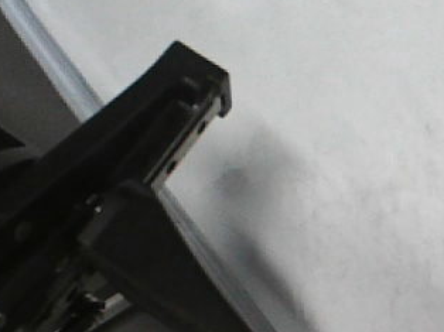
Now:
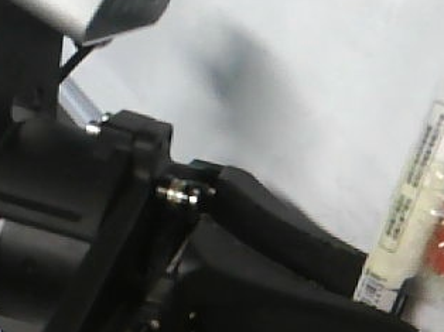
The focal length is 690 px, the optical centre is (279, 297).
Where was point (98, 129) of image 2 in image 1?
moved
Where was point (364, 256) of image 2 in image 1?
moved
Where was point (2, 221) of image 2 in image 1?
moved
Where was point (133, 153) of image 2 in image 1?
moved
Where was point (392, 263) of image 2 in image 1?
moved
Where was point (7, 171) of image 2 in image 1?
moved
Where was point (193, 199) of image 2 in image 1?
moved
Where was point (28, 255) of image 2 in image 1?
moved
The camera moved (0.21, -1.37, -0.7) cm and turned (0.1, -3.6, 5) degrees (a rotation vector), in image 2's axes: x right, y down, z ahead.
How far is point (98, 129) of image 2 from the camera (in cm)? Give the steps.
Match in image 1: it moved, so can't triangulate
Depth by eye ≈ 19.9 cm
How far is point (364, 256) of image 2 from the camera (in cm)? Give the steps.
Match in image 1: it moved, so can't triangulate
Depth by eye ≈ 23.1 cm
